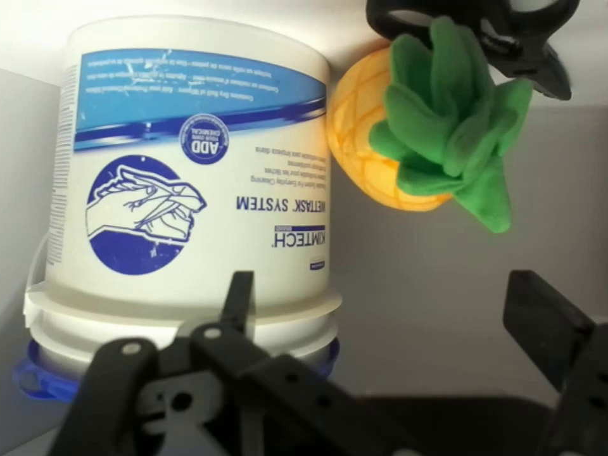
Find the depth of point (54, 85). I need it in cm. Looks like 36.3 centimeters.
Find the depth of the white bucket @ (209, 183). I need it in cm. Looks like 21.5 centimeters.
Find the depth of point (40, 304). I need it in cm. Looks like 23.2 centimeters.
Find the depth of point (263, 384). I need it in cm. Looks like 8.9 centimeters.
